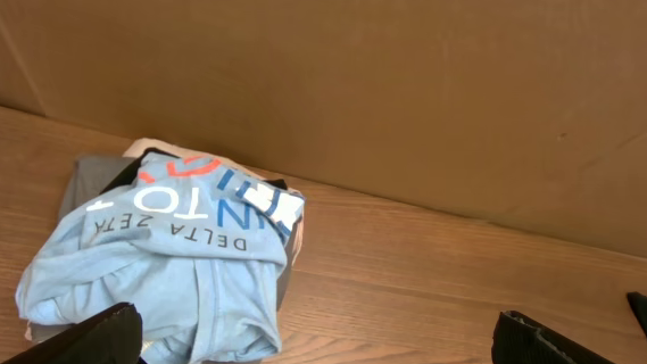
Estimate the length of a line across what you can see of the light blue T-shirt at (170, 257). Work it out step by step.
Actual size ~ 21.6 cm
Opposite edges: (66, 217), (275, 299)
Apparent size = sqrt((275 - 66)**2 + (299 - 217)**2) = 225 px
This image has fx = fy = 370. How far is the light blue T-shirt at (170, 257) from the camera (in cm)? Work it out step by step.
Distance = focal length * actual size / apparent size = 370 * 21.6 / 225 = 35.5 cm
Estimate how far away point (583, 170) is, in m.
0.579
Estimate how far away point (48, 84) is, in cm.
49.2
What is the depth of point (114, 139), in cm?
57.5
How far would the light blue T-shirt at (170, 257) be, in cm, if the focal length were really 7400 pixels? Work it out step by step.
Distance = focal length * actual size / apparent size = 7400 * 21.6 / 225 = 710.4 cm
